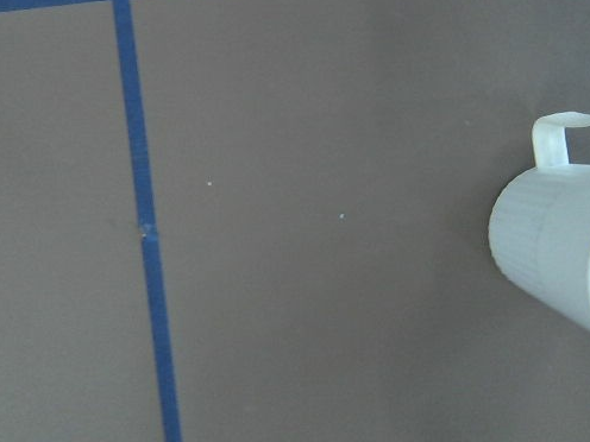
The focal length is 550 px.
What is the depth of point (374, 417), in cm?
32.6
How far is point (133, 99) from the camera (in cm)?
30.9
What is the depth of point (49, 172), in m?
0.307
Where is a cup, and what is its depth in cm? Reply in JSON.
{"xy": [566, 219], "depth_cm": 25.6}
